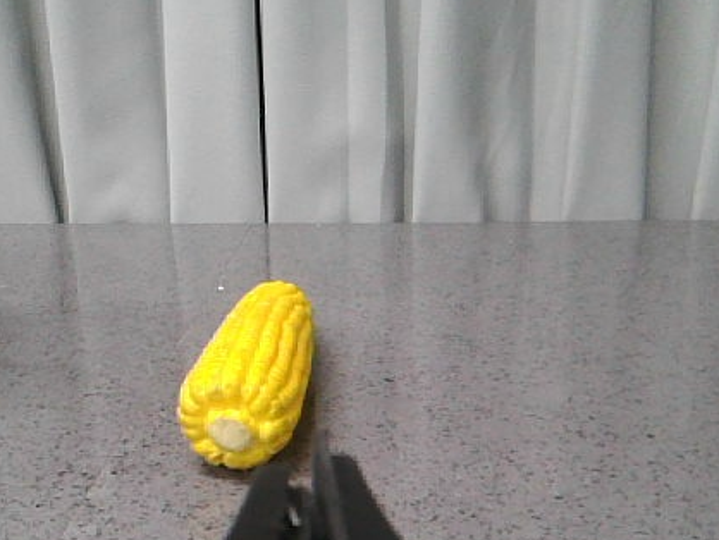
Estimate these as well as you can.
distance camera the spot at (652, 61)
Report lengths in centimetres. ~73.5 cm
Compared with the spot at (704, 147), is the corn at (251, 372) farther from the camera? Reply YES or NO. NO
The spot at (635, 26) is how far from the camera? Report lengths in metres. ~0.720 m
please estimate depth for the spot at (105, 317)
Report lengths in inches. ~21.3 in
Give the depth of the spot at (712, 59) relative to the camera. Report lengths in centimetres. ~73.2 cm
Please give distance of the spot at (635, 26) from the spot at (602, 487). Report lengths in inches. ~19.2 in
